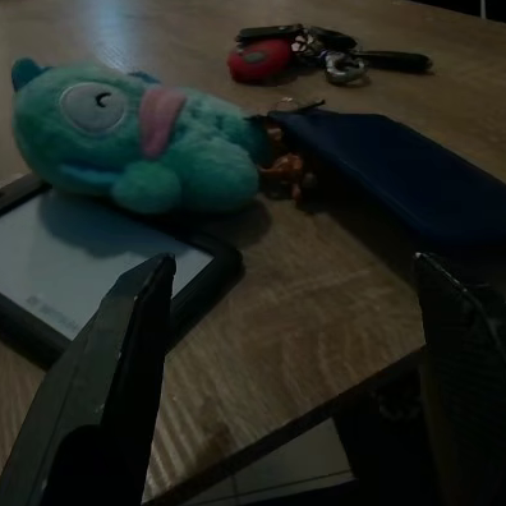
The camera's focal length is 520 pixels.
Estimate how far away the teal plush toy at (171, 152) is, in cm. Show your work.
True size ≈ 9.5 cm
Edge pixels: (13, 104), (257, 179)
Size in pixels = sqrt((257 - 13)^2 + (179 - 104)^2) = 255 px
Depth = focal length * true size / size in pixels = 520 * 9.5 / 255 = 19.4 cm
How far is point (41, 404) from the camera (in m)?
0.069
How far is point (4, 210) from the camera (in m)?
0.201
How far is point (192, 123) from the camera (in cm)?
20.2
